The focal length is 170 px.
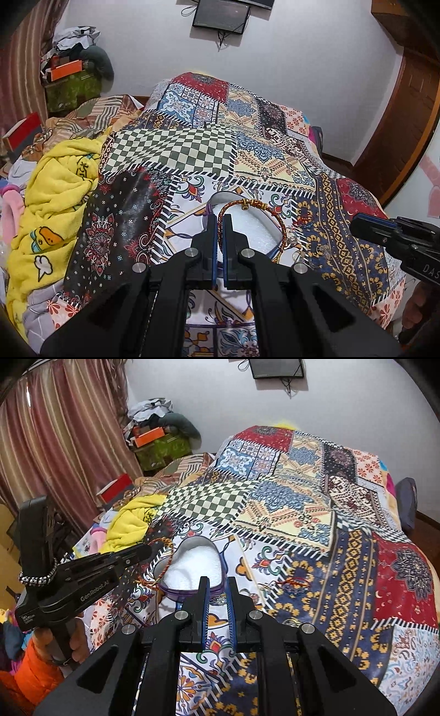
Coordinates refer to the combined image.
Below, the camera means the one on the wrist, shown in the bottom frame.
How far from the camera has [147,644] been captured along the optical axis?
63mm

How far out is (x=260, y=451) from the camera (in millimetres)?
568

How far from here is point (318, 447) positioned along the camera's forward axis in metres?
0.50

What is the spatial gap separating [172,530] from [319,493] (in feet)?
1.18

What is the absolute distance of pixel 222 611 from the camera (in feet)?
0.67

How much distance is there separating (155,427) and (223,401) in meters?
0.66

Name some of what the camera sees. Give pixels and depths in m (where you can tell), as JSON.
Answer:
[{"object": "patchwork bedspread", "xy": [302, 512], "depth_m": 0.259}, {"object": "heart-shaped purple box", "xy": [192, 562], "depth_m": 0.239}, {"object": "bracelet", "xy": [165, 562]}]

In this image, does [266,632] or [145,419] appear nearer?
[266,632]

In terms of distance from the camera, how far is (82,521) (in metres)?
1.30

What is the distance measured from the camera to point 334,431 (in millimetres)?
839

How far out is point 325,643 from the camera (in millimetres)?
52

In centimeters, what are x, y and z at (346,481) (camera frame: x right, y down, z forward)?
(43.2, -19.4, 40.9)

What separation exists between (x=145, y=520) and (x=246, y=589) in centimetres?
41.2

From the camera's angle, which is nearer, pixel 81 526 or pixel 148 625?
pixel 148 625

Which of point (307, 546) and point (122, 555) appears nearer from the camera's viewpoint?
point (122, 555)

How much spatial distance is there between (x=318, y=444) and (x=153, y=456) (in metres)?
1.42

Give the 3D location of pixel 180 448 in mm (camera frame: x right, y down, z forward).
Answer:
(-343, -934, 1509)

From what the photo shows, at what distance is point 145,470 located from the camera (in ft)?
5.34
